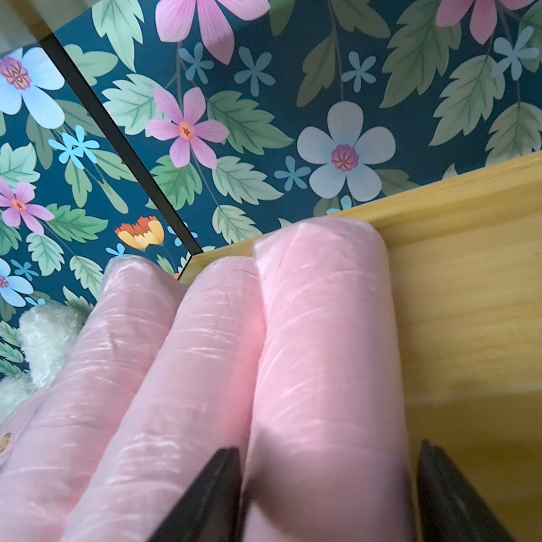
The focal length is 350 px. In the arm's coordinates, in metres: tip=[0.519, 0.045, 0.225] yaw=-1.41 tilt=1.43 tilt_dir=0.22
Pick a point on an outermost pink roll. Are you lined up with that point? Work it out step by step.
Outermost pink roll: pixel (321, 339)
Where the gripper would land, going straight down: (336, 469)
Offset right in the picture ≈ 0.000 m
Offset up in the picture ≈ 0.032 m
Picture right, in the arm's axes = (cos(yaw), sin(yaw)) = (cos(-1.41), sin(-1.41)) = (0.160, -0.987)
Picture up, in the arm's axes = (-sin(yaw), cos(yaw)) = (0.987, 0.160)
Move = offset right × picture right + offset up × picture up = 0.000 × (0.160, -0.987) + 0.032 × (0.987, 0.160) = (0.032, 0.005) m
Goal = tip + move = (0.519, 0.045) + (0.032, 0.005) = (0.551, 0.050) m
Length of the move = √(0.032² + 0.005²) = 0.032 m
Lined up (within 0.02 m)? 0.032 ≥ 0.02, so no
